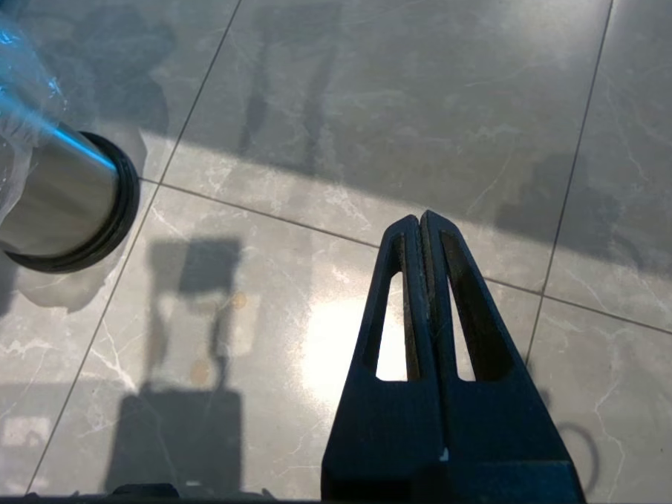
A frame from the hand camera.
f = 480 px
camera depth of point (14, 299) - 748 millimetres.
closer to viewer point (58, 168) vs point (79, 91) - Point (58, 168).
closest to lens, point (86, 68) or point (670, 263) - Point (670, 263).
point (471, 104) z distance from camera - 702 millimetres.
